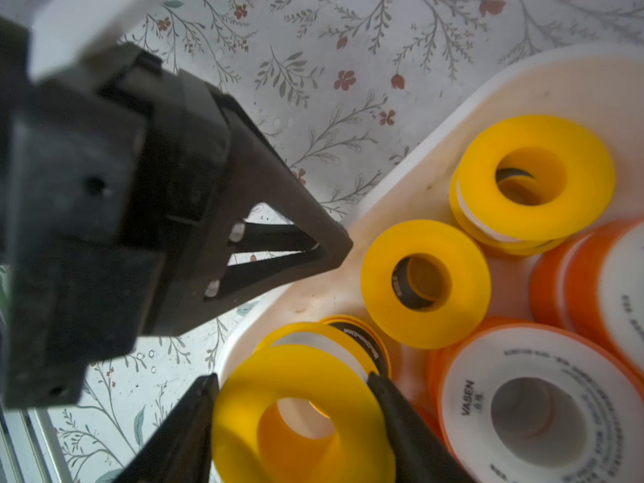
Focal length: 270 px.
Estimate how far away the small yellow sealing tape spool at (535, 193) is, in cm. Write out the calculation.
Actual span ≈ 5.6 cm
Edges: (534, 115), (536, 240)
Apparent span = √((536 − 534)² + (240 − 115)²) = 125 px
Depth = focal length × actual span ÷ apparent span = 270 × 5.6 ÷ 125 = 12.1 cm
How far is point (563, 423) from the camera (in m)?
0.115
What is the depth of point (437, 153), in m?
0.130
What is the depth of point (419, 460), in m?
0.064
